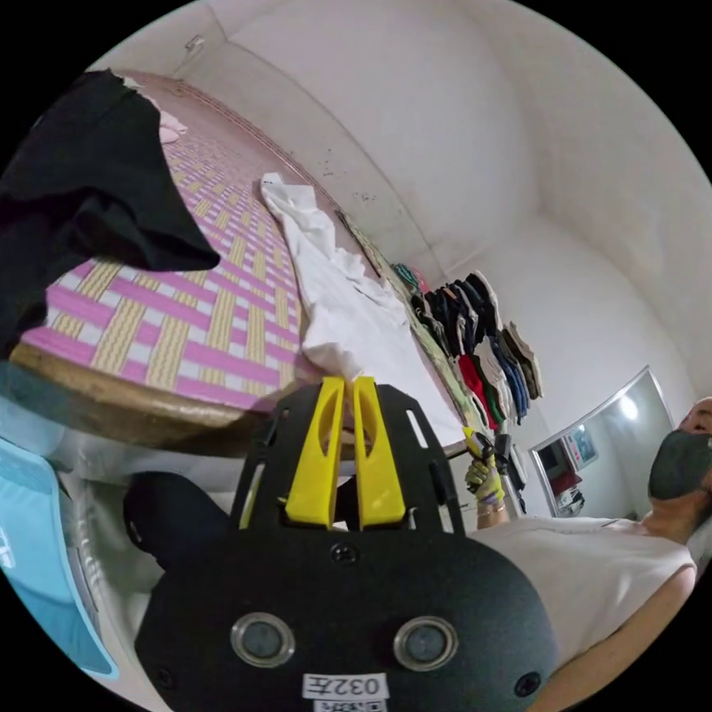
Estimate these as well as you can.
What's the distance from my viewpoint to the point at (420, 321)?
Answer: 1379 millimeters
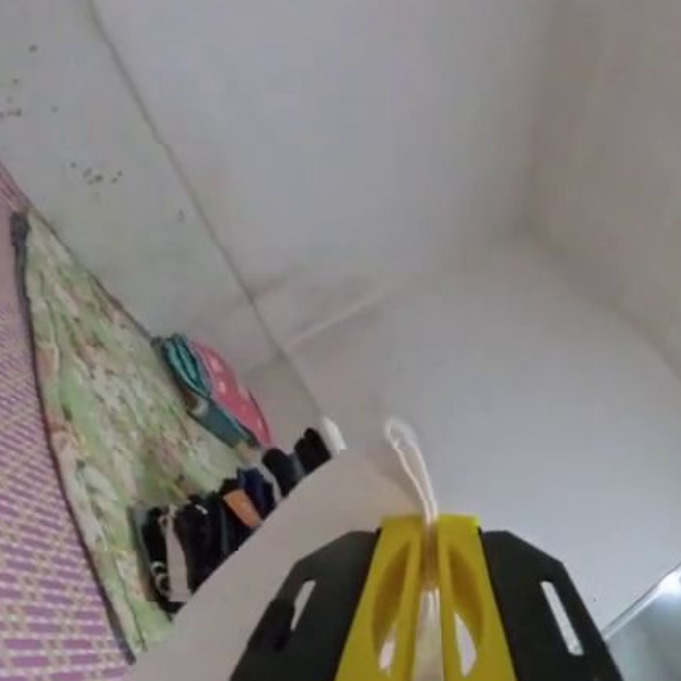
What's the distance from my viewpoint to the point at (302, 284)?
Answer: 2631 millimeters
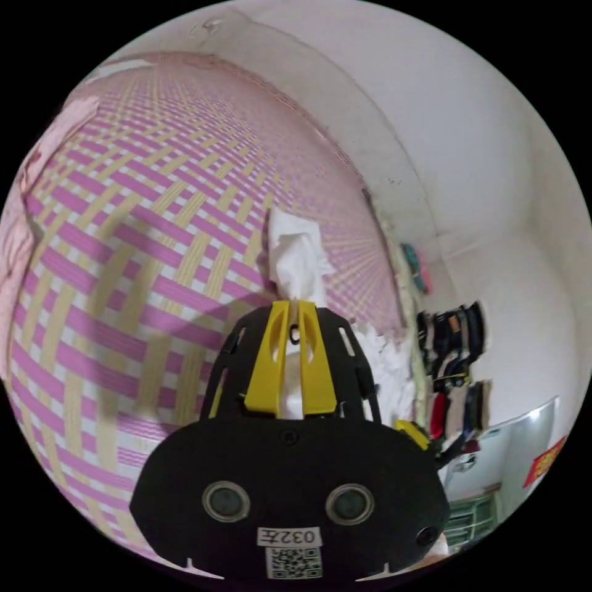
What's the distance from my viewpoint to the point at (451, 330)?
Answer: 857 millimeters
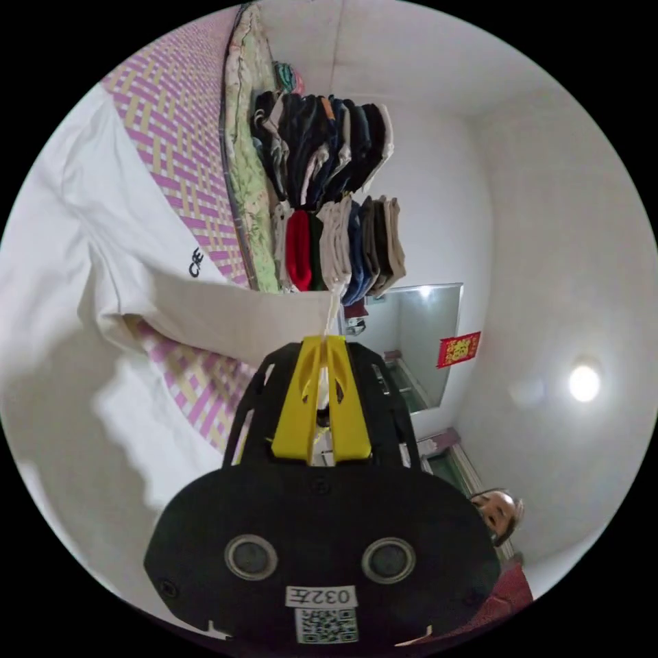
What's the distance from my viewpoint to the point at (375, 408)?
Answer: 77 millimeters
